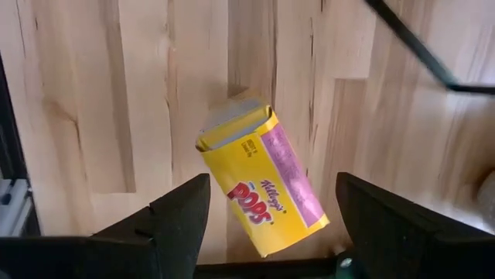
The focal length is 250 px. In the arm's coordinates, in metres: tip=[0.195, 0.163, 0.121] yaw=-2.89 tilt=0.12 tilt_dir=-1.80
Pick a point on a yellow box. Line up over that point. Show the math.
Yellow box: pixel (243, 144)
Going straight down, the gripper lands at: (273, 171)
Offset right in the image ≈ -0.014 m
Offset up in the image ≈ 0.013 m
Image right, in the arm's axes = (cos(yaw), sin(yaw)) = (cos(-2.89), sin(-2.89)) = (-0.969, -0.249)
Image up, in the arm's axes = (-sin(yaw), cos(yaw)) = (0.249, -0.969)
Move = offset right * image right + offset up * image up = -0.014 * (-0.969, -0.249) + 0.013 * (0.249, -0.969) = (0.017, -0.009) m
Goal = tip + move = (0.195, 0.163) + (0.017, -0.009) = (0.212, 0.154) m
Distance to move = sqrt(0.017^2 + (-0.009)^2) = 0.019 m
Lined up before the move (within 0.02 m)? 0.019 < 0.02, so yes
